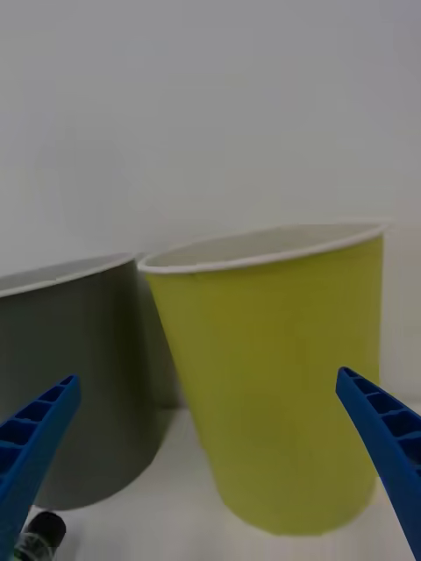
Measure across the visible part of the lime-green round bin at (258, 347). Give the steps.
True size ~ 27.1 cm
Edges: (261, 232), (261, 528)
Size in the image = 528 - 232 = 296 px
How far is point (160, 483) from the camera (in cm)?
35.0
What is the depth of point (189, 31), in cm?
34.8
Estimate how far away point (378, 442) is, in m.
0.11
